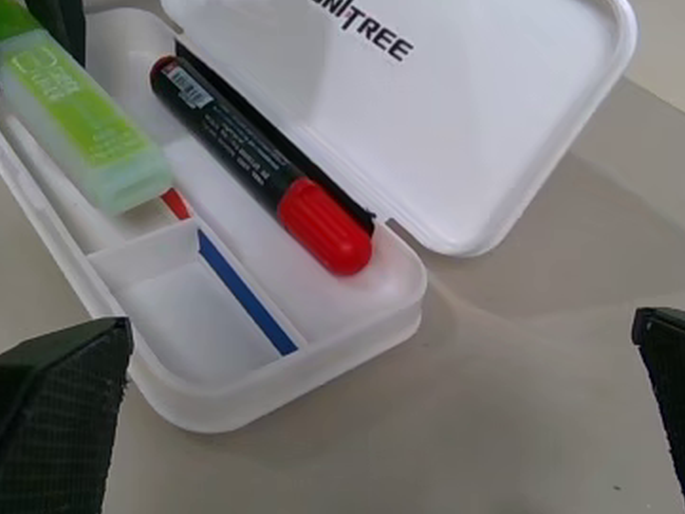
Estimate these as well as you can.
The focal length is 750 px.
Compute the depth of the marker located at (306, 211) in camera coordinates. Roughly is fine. 23 cm
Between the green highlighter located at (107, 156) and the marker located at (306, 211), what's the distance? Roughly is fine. 6 cm
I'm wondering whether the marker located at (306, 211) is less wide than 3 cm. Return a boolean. true
